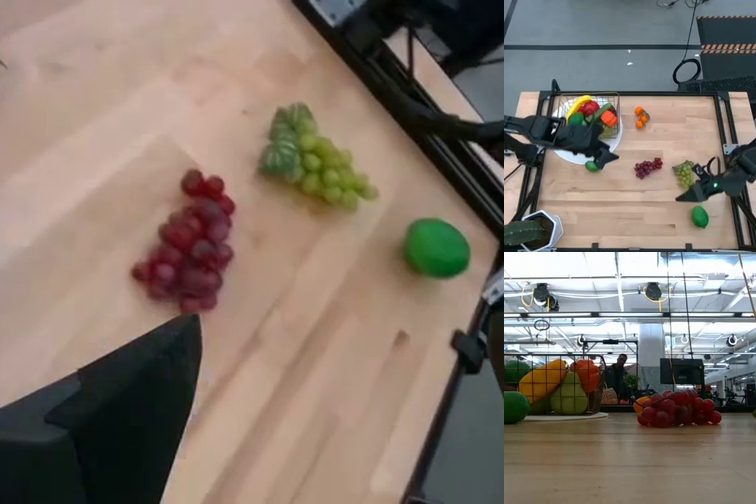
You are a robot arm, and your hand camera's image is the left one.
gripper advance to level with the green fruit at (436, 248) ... 395 mm
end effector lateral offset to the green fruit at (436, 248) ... Right: 142 mm
